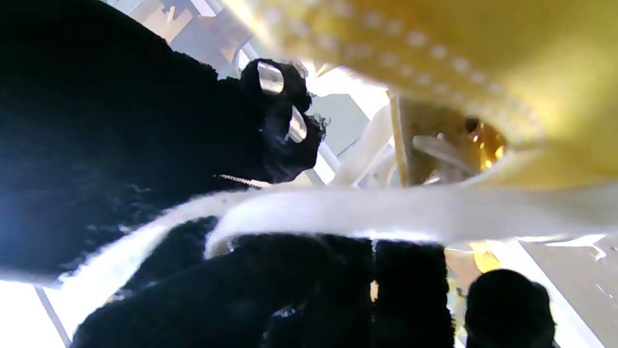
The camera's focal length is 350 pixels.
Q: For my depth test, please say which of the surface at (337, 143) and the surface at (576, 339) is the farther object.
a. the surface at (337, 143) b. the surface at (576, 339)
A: a. the surface at (337, 143)
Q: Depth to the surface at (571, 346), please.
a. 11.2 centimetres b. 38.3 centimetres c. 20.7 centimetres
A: b. 38.3 centimetres
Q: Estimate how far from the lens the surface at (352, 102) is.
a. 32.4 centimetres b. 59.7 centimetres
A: b. 59.7 centimetres
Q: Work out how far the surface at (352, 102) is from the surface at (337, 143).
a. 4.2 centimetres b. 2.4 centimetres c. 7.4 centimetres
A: c. 7.4 centimetres
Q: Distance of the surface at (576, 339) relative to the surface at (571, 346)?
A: 1.4 centimetres
